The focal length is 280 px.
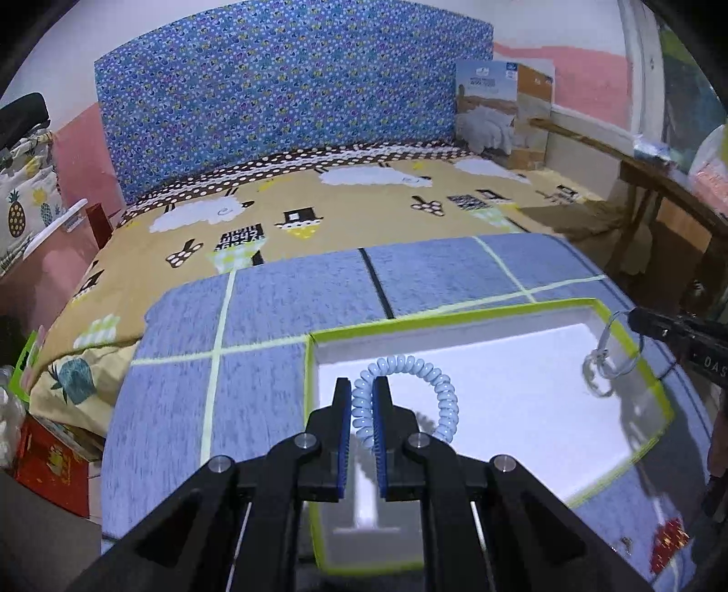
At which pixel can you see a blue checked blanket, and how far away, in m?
[296, 292], 0.275 m

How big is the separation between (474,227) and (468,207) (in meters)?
0.121

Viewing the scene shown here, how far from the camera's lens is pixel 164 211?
2.363 feet

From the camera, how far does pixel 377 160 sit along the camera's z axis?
0.984 m

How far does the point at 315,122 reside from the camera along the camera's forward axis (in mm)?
1013

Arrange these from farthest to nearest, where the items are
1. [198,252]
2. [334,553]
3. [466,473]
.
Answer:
[198,252] → [334,553] → [466,473]

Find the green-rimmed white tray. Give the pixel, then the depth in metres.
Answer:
(455,317), 0.201 metres

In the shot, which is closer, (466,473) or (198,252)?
(466,473)

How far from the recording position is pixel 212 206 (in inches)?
27.58

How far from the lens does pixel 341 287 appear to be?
27.8 centimetres

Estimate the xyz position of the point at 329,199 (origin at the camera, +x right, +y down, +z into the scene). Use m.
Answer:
(-0.078, -0.286, 0.664)

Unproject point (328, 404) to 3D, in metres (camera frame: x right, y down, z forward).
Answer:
(-0.022, 0.062, 0.184)

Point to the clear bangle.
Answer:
(608, 359)

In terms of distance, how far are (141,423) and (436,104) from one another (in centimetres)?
155.5

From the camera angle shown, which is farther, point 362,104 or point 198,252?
point 362,104

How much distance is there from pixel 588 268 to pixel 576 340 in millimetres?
174

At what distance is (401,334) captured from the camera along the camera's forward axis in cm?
20.1

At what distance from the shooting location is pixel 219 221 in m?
0.607

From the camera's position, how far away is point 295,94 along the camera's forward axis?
89.7 cm

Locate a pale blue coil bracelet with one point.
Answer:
[439,391]

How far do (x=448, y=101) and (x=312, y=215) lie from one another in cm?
112.7
